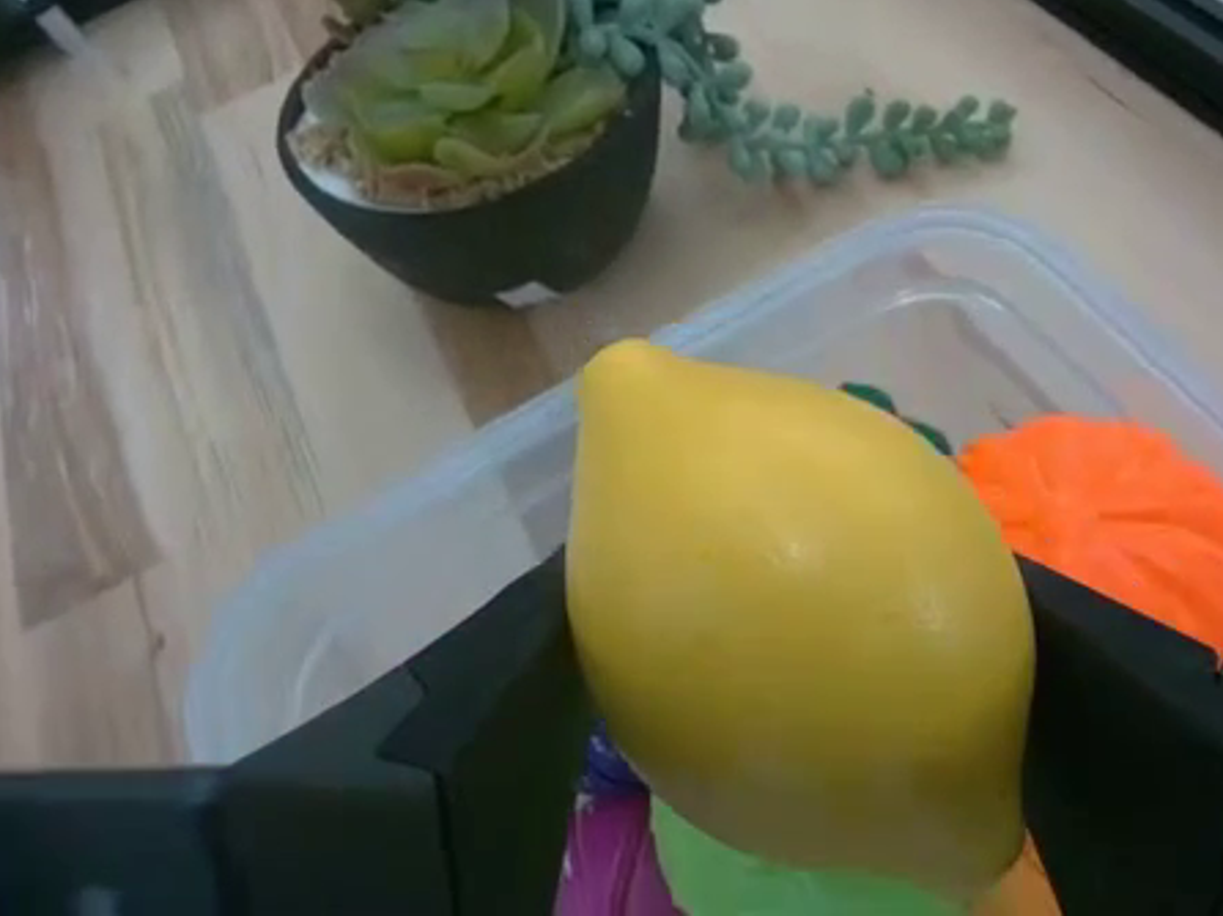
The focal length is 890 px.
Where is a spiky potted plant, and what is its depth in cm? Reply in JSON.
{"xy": [470, 105], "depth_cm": 19.8}
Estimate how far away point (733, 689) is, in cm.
7.2
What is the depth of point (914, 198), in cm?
26.2
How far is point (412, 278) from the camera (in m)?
0.233
